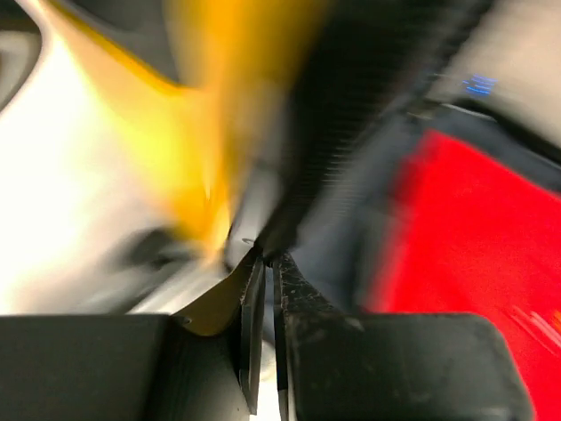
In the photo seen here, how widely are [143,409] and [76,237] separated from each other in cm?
34.6

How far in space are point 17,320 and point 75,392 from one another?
0.011 m

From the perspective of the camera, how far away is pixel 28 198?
27.7 centimetres

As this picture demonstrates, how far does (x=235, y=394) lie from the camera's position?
67mm

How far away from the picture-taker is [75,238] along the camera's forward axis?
32.8 centimetres

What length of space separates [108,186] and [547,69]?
58.8 centimetres

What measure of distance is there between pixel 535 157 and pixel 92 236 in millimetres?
530

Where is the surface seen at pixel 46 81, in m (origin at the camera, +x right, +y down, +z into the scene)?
(-0.158, -0.087, 0.235)

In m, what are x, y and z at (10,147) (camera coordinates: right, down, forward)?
(-0.191, -0.045, 0.245)

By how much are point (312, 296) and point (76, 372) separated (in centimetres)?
6.6

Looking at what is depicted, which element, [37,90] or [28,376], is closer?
[28,376]

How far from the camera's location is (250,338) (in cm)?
8.2

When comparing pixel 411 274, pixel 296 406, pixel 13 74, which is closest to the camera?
pixel 296 406

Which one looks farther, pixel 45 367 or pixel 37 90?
pixel 37 90

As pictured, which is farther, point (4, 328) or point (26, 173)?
point (26, 173)

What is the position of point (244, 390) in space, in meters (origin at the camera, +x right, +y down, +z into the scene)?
(-0.008, 0.040, 0.076)

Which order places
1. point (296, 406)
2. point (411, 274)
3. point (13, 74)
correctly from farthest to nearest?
point (411, 274), point (13, 74), point (296, 406)

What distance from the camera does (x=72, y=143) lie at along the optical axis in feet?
0.886

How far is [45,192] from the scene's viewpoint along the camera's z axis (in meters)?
0.282

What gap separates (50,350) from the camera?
0.032m

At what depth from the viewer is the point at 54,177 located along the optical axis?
0.278m

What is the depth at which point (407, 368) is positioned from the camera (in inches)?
1.20

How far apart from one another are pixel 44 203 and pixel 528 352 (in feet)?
1.493
